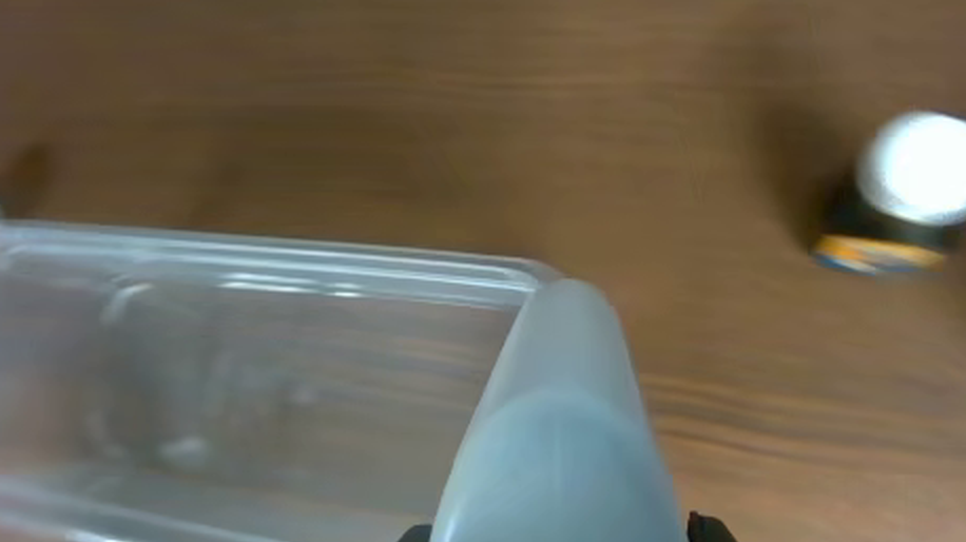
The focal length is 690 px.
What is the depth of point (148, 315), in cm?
41.0
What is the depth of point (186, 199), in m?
0.412
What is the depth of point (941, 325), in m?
0.303
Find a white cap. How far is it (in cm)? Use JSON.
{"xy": [933, 163], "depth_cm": 20.9}
